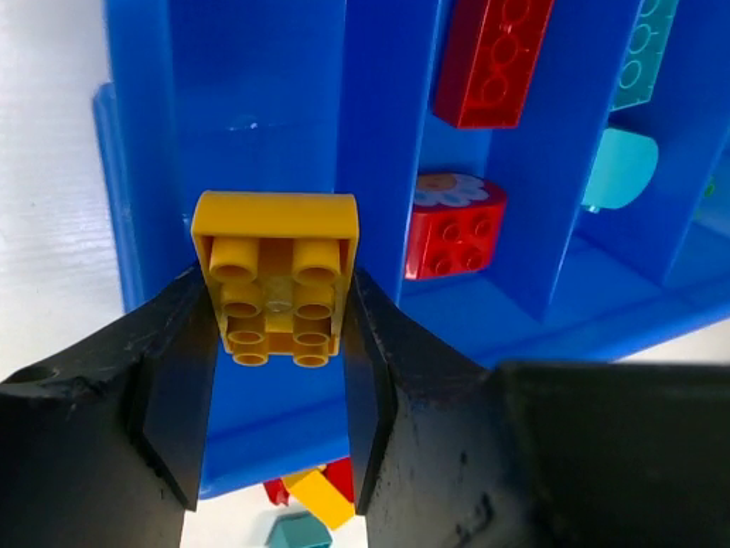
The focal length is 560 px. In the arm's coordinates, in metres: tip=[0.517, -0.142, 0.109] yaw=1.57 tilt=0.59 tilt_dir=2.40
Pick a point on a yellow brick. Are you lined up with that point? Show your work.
Yellow brick: pixel (276, 272)
Going straight down, the gripper lands at: (280, 275)
Gap right in the picture ≈ -0.010 m
Gap up in the picture ≈ 0.017 m
Picture right, in the arm's axes = (cos(yaw), sin(yaw)) = (cos(1.57), sin(1.57)) = (0.001, 1.000)
Picture up, in the arm's axes = (-sin(yaw), cos(yaw)) = (-1.000, 0.001)
Move = gap right × picture right + gap up × picture up = -0.010 × (0.001, 1.000) + 0.017 × (-1.000, 0.001) = (-0.017, -0.010) m
Goal = tip + move = (0.517, -0.142) + (-0.017, -0.010) = (0.500, -0.152) m
Distance to move = √((-0.017)² + (-0.010)²) = 0.01972 m
Lined up (within 0.02 m)? 0.01972 < 0.02, so yes
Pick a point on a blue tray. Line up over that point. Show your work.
Blue tray: pixel (259, 38)
Going straight down, the gripper lands at: (280, 275)
Gap right in the picture ≈ 0.024 m, ignoring height (the point only appears left of the landing spot because of the viewpoint)
Gap up in the picture ≈ 0.049 m
Picture right, in the arm's axes = (cos(yaw), sin(yaw)) = (cos(1.57), sin(1.57)) = (0.001, 1.000)
Picture up, in the arm's axes = (-sin(yaw), cos(yaw)) = (-1.000, 0.001)
Move = gap right × picture right + gap up × picture up = 0.024 × (0.001, 1.000) + 0.049 × (-1.000, 0.001) = (-0.049, 0.024) m
Goal = tip + move = (0.517, -0.142) + (-0.049, 0.024) = (0.468, -0.118) m
Distance to move = √((-0.049)² + 0.024²) = 0.055 m
Lined up already (within 0.02 m)? 0.055 ≥ 0.02, so no
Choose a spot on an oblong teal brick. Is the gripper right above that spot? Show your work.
Oblong teal brick: pixel (651, 30)
Going straight down, the gripper lands at: (280, 275)
Gap right in the picture ≈ 0.198 m
Gap up in the picture ≈ 0.047 m
Picture right, in the arm's axes = (cos(yaw), sin(yaw)) = (cos(1.57), sin(1.57)) = (0.001, 1.000)
Picture up, in the arm's axes = (-sin(yaw), cos(yaw)) = (-1.000, 0.001)
Move = gap right × picture right + gap up × picture up = 0.198 × (0.001, 1.000) + 0.047 × (-1.000, 0.001) = (-0.047, 0.198) m
Goal = tip + move = (0.517, -0.142) + (-0.047, 0.198) = (0.470, 0.056) m
Distance to move = √((-0.047)² + 0.198²) = 0.204 m
Lined up (within 0.02 m)? 0.204 ≥ 0.02, so no
